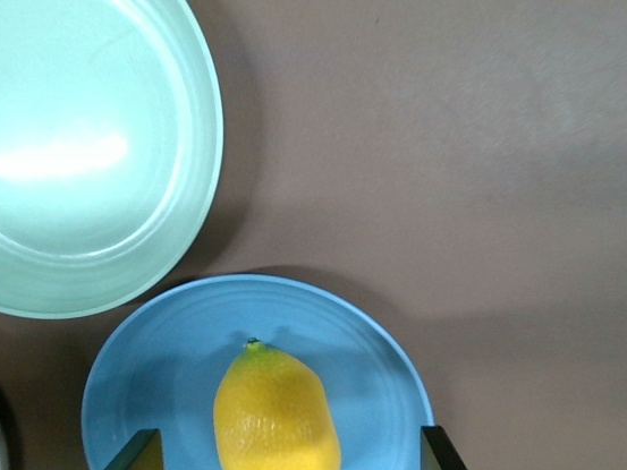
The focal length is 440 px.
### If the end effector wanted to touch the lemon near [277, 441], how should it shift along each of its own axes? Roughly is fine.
Left 1 centimetre, down 2 centimetres and forward 3 centimetres.

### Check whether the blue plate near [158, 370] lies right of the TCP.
no

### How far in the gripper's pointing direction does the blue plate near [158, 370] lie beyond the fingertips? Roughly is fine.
About 9 centimetres.

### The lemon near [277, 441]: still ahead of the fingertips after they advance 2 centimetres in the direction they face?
yes

